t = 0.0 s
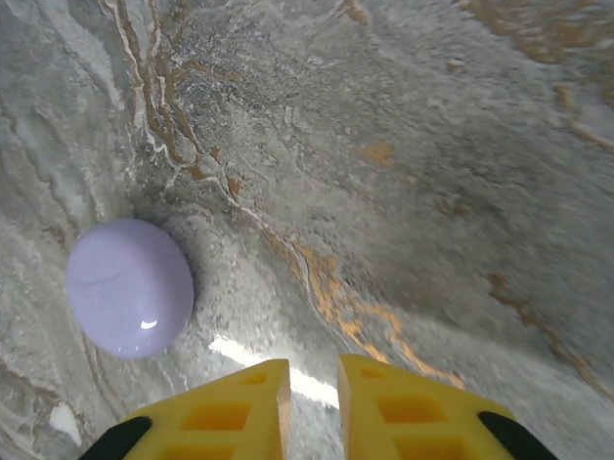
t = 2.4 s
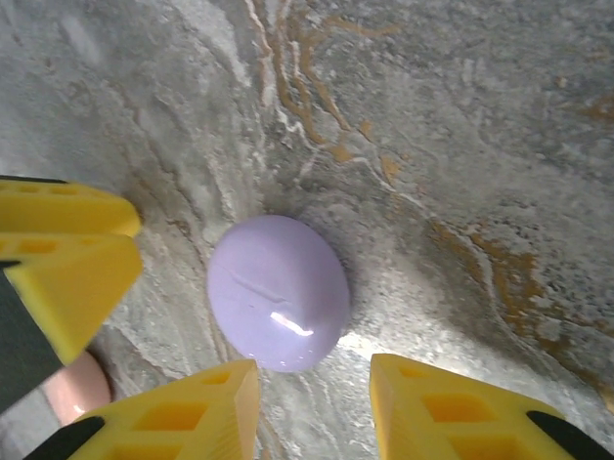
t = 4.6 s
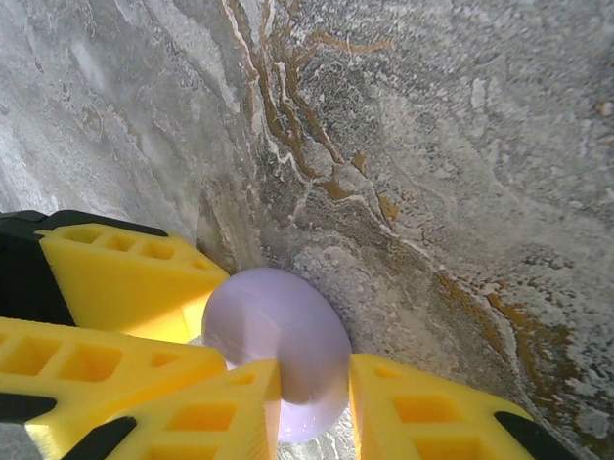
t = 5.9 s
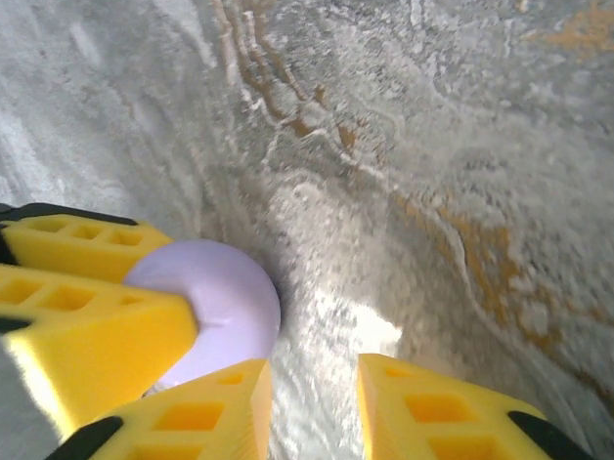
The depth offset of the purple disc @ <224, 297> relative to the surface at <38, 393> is 2 centimeters.
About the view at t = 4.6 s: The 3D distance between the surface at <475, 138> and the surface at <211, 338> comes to 9 centimeters.
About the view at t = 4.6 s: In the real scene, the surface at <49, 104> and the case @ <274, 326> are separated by 20 centimeters, point to point.
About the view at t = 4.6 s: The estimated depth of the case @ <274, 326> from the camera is 10 centimeters.
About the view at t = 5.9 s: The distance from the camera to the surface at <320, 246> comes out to 10 centimeters.
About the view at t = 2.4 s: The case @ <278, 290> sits 10 centimeters from the camera.
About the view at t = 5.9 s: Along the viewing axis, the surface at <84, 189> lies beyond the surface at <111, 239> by 9 centimeters.
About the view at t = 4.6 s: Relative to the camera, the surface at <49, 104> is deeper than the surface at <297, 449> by 8 centimeters.
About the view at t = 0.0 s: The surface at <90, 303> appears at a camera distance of 13 centimeters.
